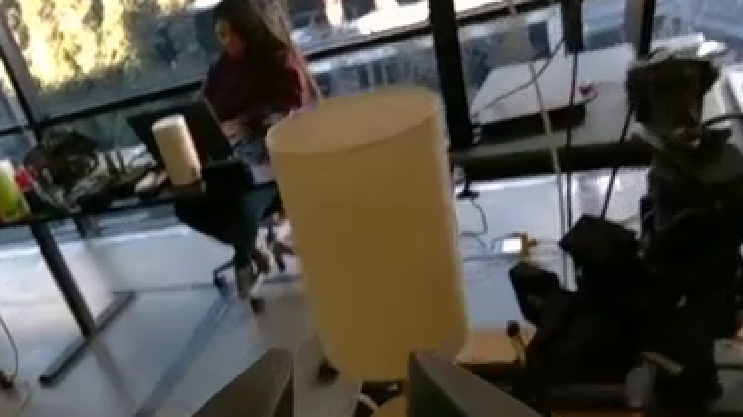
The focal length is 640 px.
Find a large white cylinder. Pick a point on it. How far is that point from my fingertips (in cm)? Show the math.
Where the fingertips would meet: pixel (347, 377), depth ≈ 11.0 cm
Large white cylinder: pixel (354, 149), depth ≈ 50.9 cm
Ahead = object depth − fingertip depth = 50.9 − 11.0 = 39.9 cm
Right of the fingertips ≈ 4.2 cm
Down from the fingertips ≈ -11.1 cm
Distance = √(ahead² + right² + down²) = √(39.9² + 4.2² + (-11.1)²) = 41.6 cm
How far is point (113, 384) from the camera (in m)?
2.725
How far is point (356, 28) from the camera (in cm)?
331.3
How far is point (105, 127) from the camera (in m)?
3.929
